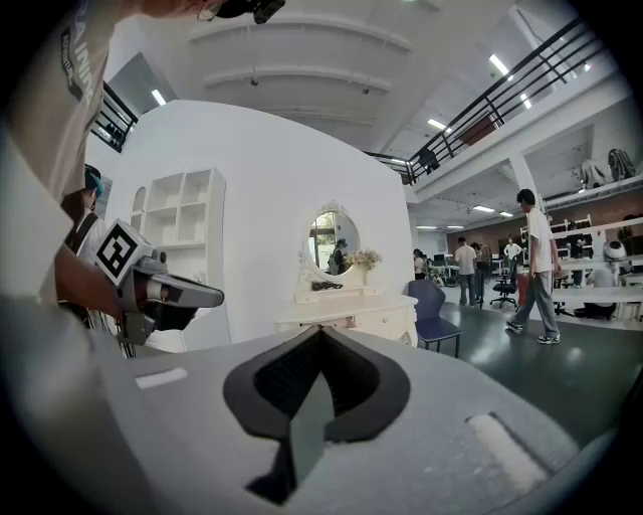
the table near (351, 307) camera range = 0.96 m.
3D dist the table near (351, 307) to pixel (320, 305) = 0.22 m.
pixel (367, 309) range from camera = 0.89 m.
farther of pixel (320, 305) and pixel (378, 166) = Pixel (378, 166).
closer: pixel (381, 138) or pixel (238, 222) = Pixel (238, 222).
